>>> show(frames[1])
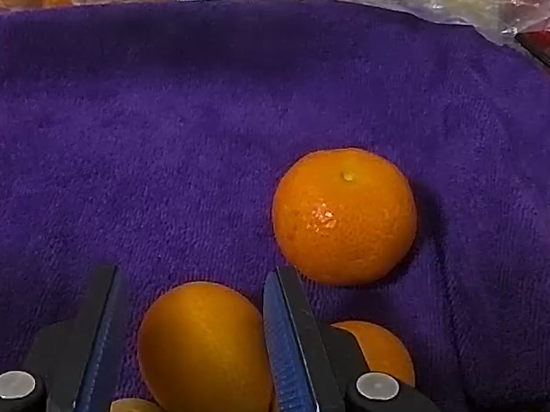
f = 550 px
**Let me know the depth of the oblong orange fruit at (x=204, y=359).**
110 mm

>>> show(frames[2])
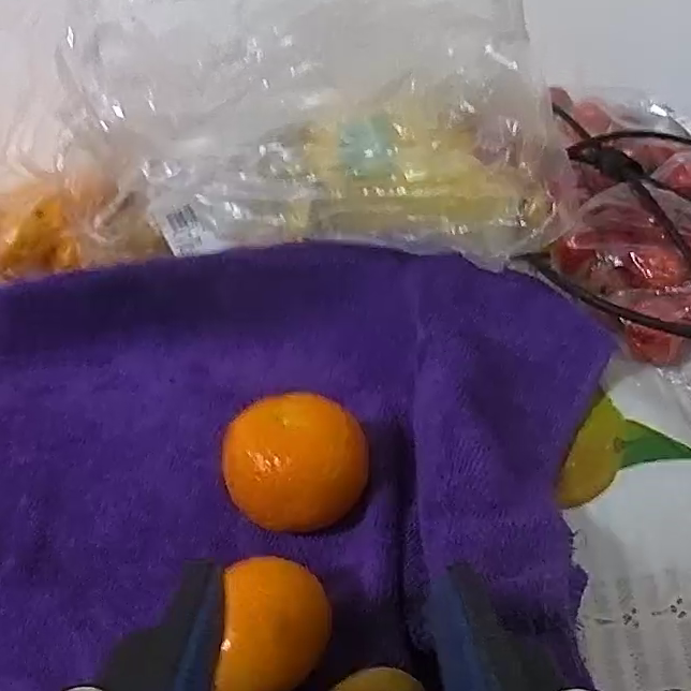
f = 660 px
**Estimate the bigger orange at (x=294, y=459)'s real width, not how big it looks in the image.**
41 mm

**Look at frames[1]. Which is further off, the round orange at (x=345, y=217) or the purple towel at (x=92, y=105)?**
the purple towel

